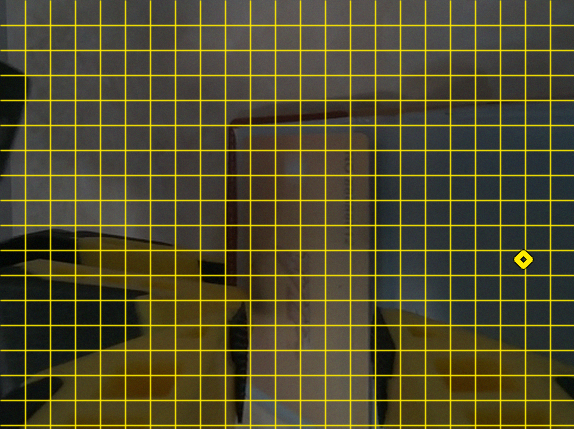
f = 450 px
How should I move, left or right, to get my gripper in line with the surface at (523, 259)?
right

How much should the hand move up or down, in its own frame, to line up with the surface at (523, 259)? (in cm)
up: 1.3cm

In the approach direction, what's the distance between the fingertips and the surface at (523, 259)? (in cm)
~0.6cm

